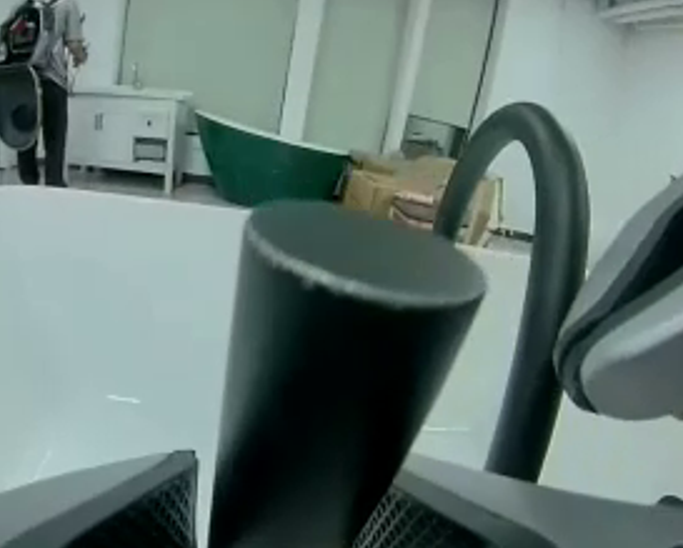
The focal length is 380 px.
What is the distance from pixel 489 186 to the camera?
87.35 inches

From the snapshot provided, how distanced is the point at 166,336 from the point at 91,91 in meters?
2.774

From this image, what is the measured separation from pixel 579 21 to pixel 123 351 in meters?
4.643

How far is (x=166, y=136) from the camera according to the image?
267.4cm

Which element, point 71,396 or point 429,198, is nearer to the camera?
point 71,396

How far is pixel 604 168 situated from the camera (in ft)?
12.674

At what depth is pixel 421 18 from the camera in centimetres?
301.6

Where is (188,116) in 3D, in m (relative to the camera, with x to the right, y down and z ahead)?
(-1.318, -1.411, 2.999)

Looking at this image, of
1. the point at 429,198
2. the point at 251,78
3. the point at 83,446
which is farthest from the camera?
the point at 251,78

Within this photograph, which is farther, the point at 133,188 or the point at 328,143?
the point at 328,143

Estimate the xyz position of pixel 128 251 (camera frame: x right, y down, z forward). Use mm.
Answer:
(-421, -44, 674)

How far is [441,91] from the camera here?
3.442m

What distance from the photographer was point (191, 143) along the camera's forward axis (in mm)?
3146

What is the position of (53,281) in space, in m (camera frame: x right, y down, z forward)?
(-0.581, 0.019, 0.633)

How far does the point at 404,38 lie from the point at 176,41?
6.790 feet

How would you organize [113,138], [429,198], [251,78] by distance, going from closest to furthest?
[429,198]
[113,138]
[251,78]

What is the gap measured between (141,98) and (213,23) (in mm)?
1004

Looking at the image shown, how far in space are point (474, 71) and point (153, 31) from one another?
301.3cm

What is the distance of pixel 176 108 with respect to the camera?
2590 mm

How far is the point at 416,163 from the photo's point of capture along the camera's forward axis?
9.370 feet

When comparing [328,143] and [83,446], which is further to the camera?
[328,143]

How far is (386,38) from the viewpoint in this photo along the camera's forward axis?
10.367 feet

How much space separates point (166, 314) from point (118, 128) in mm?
2630
